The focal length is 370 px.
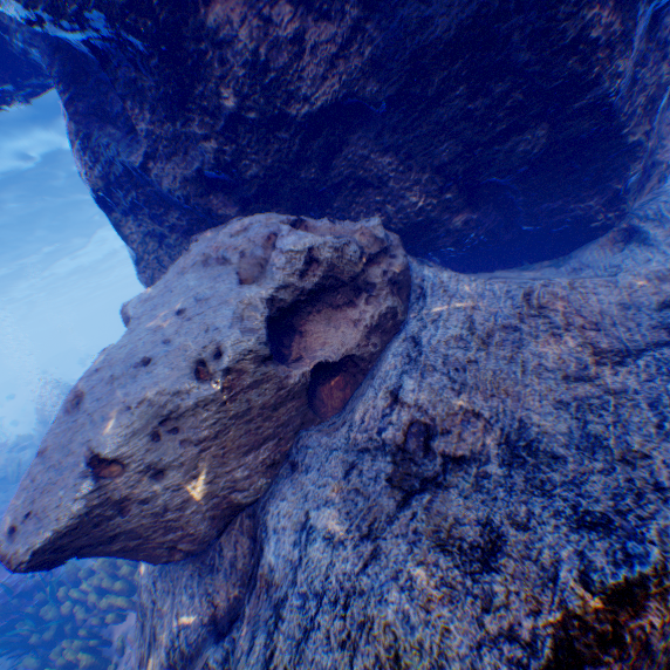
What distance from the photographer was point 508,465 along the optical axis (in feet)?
7.12

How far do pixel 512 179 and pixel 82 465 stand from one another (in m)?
4.83

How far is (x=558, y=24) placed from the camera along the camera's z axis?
272 centimetres

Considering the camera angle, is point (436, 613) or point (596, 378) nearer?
point (436, 613)

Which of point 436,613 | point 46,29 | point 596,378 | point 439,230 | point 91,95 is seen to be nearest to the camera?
point 436,613

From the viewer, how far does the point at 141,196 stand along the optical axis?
4279 millimetres

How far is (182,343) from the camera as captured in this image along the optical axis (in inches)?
122

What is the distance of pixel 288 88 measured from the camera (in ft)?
10.8

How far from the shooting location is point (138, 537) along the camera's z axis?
2.92 metres

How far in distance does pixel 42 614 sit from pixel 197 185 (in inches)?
312

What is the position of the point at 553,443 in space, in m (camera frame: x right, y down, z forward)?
(1.31, 0.65, 2.22)

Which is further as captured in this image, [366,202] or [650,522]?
[366,202]

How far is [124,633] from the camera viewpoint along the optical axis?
6140 millimetres

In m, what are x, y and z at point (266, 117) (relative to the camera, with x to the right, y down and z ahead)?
(-0.62, -1.97, 3.46)

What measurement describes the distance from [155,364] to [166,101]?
2281 millimetres

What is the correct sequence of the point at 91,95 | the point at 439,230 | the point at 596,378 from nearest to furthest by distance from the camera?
1. the point at 596,378
2. the point at 91,95
3. the point at 439,230

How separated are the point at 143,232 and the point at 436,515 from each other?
467cm

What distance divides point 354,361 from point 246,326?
1.15 meters

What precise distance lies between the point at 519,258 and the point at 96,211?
26.8 m

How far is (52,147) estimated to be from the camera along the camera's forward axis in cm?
1506

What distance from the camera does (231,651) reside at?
2366mm

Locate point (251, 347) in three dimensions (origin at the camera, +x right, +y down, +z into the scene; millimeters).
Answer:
(-668, 102, 2991)
